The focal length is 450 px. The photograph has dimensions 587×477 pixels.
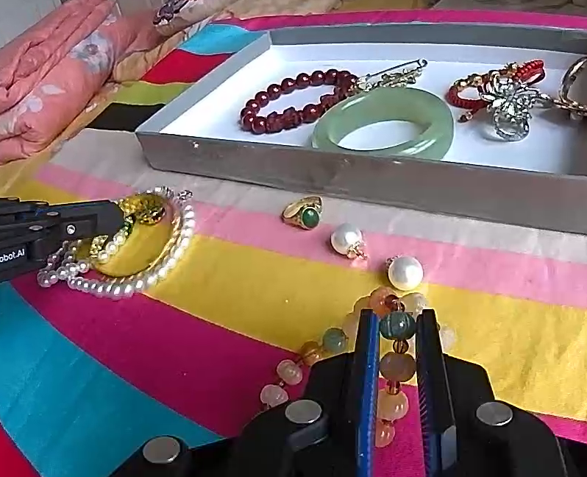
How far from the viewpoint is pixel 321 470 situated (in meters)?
0.067

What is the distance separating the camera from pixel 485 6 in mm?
774

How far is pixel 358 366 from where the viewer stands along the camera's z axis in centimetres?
9.0

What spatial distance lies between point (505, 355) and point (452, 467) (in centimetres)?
9.3

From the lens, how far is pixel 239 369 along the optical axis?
177mm

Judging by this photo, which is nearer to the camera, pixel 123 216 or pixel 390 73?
pixel 123 216

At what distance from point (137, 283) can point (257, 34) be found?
38.0 cm

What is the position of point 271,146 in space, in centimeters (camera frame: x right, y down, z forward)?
(-1.2, -4.7, 23.0)

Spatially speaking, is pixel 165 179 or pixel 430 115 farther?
pixel 165 179

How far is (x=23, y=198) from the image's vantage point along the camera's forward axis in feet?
1.250

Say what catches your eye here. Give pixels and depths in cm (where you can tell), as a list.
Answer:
- green stone [304,213]: 21.7 cm
- grey tray [390,179]: 20.1 cm
- multicoloured bead bracelet [390,369]

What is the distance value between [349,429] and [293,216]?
163mm

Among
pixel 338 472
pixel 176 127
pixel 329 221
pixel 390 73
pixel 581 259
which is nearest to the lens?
pixel 338 472

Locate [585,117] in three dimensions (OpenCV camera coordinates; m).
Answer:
(0.162, -0.068, 0.209)

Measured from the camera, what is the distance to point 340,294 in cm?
18.8

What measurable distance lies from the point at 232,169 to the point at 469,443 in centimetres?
22.0

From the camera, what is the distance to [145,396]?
0.593ft

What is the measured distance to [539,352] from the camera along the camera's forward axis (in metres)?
0.138
